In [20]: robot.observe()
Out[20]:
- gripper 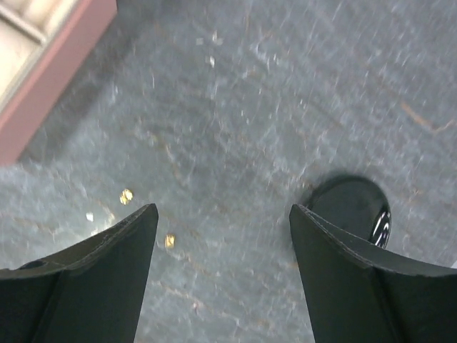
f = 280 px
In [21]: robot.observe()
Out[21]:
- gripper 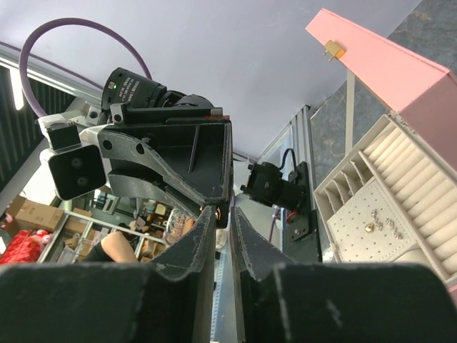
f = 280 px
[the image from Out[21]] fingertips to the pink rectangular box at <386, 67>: 13.0 centimetres
